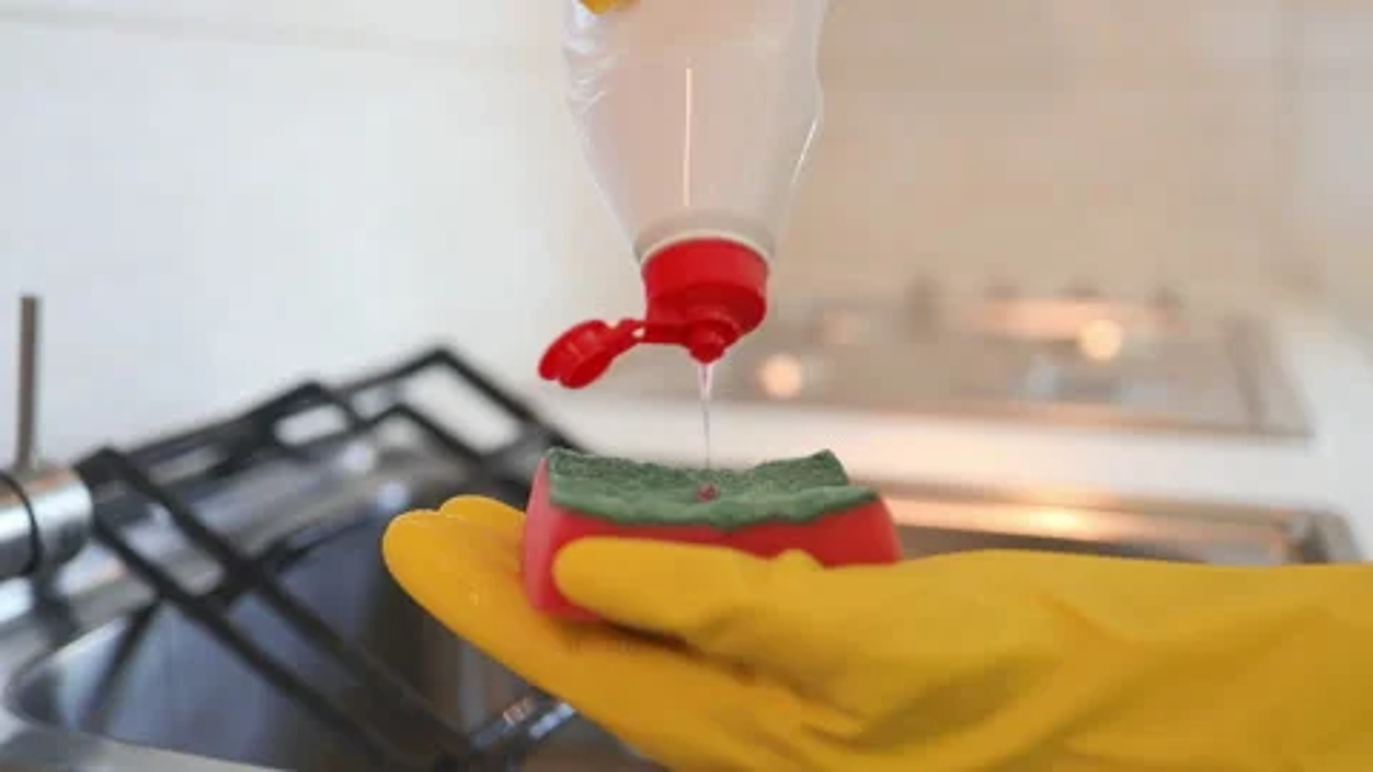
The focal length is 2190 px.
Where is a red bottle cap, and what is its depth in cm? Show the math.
Pixel: (673, 310)
Edges: (539, 373), (765, 267)
Size in the image = √((765 - 539)² + (373 - 267)²) = 250 px
Actual size ≈ 6.4 cm
Distance from the camera = focal length · actual size / size in the image = 2190 · 6.4 / 250 = 56.1 cm
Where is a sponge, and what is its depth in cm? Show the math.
Pixel: (699, 513)
Edges: (527, 516), (885, 510)
Size in the image = √((885 - 527)² + (516 - 510)²) = 358 px
Actual size ≈ 8.5 cm
Distance from the camera = focal length · actual size / size in the image = 2190 · 8.5 / 358 = 52.0 cm
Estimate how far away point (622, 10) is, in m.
0.640
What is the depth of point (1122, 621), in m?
0.497
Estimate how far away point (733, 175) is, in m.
0.595
